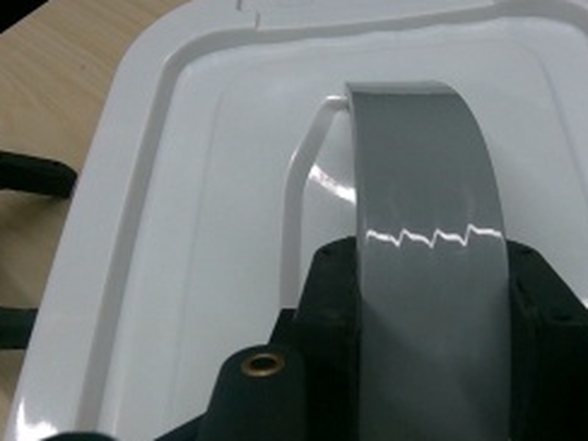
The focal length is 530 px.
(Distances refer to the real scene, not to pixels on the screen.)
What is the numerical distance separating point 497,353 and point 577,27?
5.23 inches

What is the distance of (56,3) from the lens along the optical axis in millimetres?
454

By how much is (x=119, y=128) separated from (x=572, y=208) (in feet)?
0.44

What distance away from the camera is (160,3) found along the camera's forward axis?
428 mm

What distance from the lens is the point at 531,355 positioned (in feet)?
0.22

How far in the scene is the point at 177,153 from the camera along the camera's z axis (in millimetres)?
172

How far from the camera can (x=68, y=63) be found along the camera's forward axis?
41.1cm

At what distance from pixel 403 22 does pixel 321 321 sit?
133 millimetres

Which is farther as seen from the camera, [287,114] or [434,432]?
[287,114]

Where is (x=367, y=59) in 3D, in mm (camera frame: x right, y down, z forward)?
(25, -54, 175)

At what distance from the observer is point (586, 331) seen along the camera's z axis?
6.5 centimetres

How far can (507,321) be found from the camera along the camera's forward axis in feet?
0.25

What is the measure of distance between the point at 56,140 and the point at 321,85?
254 mm

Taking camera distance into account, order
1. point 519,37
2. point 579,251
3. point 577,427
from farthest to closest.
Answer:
1. point 519,37
2. point 579,251
3. point 577,427

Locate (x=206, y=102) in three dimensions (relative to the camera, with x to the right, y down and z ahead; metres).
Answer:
(-0.028, -0.039, 0.181)

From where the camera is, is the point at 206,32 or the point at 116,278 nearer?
the point at 116,278

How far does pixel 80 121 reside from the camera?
37.5cm

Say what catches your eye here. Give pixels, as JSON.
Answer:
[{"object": "arched grey handle", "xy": [422, 198]}, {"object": "white lid", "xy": [169, 198]}]
